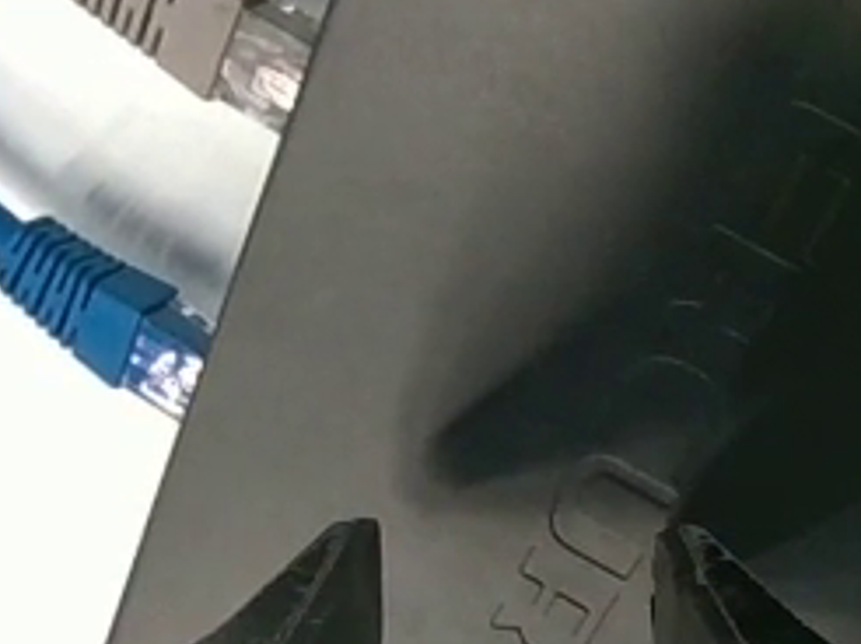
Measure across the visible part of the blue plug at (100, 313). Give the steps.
Actual size ≈ 1.4 cm
Opposite edges: (77, 356), (128, 264)
Apparent size = sqrt((128 - 77)^2 + (356 - 264)^2) = 105 px
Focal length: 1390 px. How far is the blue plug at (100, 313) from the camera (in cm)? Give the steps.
Depth = focal length * actual size / apparent size = 1390 * 1.4 / 105 = 18.5 cm
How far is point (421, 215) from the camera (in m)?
0.153
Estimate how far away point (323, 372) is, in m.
0.165
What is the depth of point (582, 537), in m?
0.162
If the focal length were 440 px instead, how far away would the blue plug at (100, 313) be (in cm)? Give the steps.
Depth = focal length * actual size / apparent size = 440 * 1.4 / 105 = 5.9 cm
